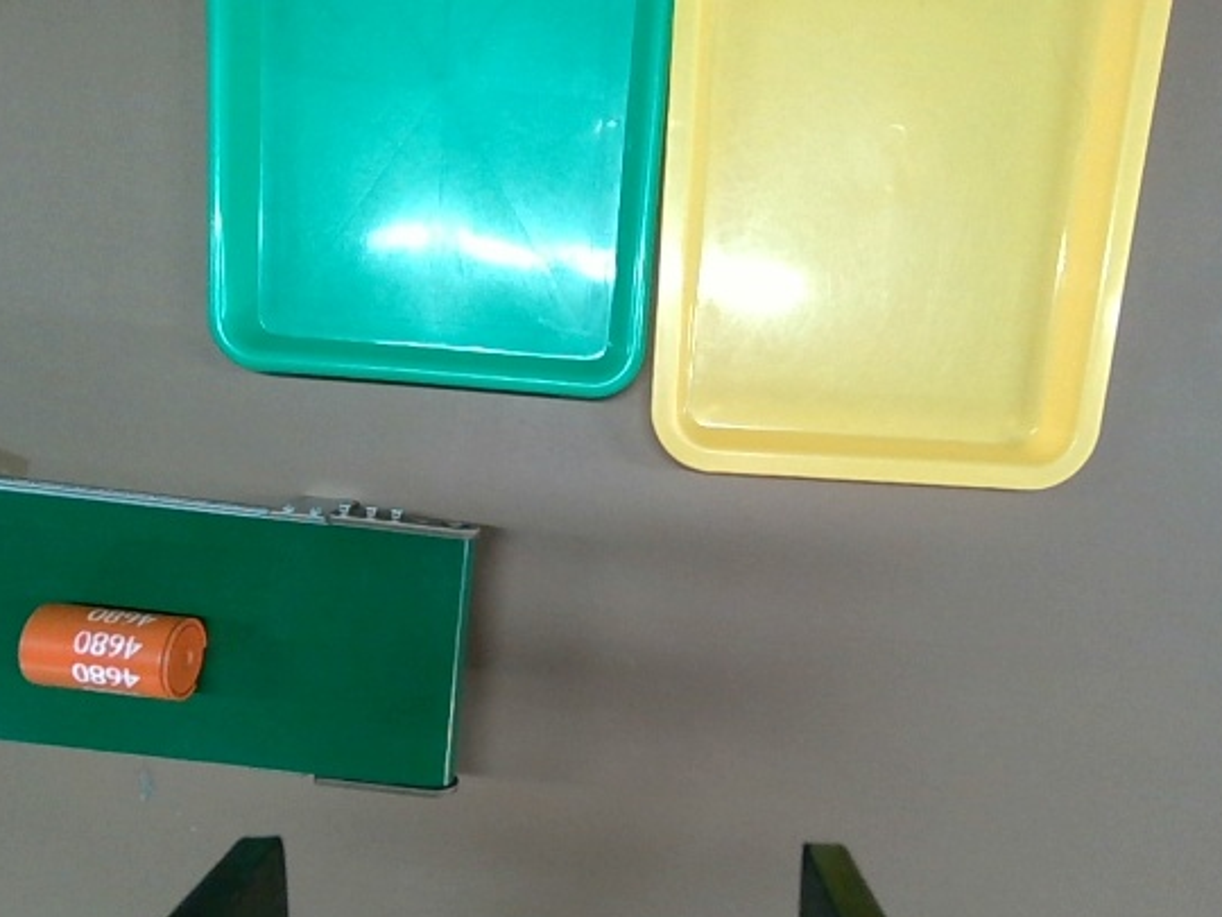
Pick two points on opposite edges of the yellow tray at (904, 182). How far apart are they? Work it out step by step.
Physical size ≈ 26.3 cm
Edge pixels: (665, 221), (1128, 246)
Apparent size = √((1128 - 665)² + (246 - 221)²) = 464 px
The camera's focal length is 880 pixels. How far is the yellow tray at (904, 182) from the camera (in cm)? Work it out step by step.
Depth = focal length · physical size / apparent size = 880 · 26.3 / 464 = 49.9 cm
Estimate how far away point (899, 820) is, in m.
0.59
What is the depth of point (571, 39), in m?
0.49
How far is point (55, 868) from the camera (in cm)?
59.8
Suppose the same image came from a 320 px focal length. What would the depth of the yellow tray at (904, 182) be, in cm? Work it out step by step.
Depth = focal length · physical size / apparent size = 320 · 26.3 / 464 = 18.1 cm
